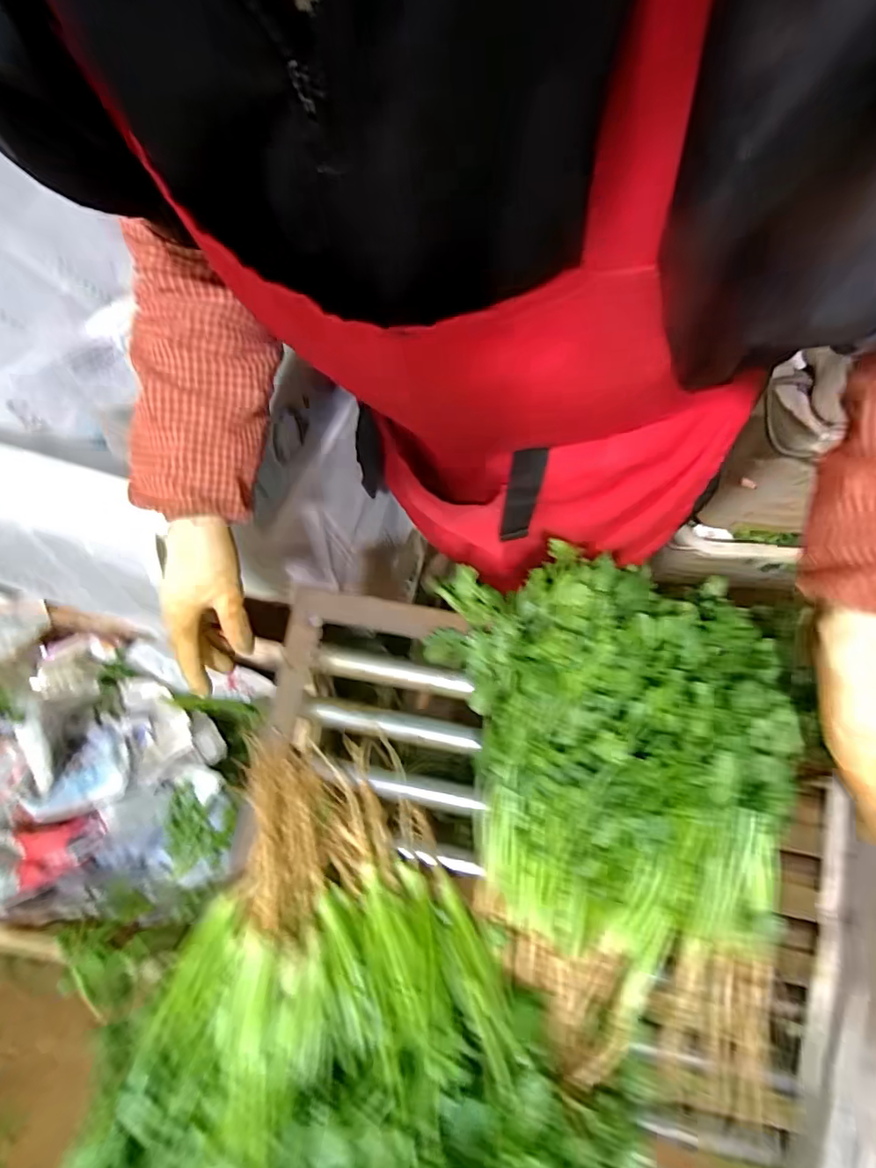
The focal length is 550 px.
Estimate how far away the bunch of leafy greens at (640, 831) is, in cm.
40.3
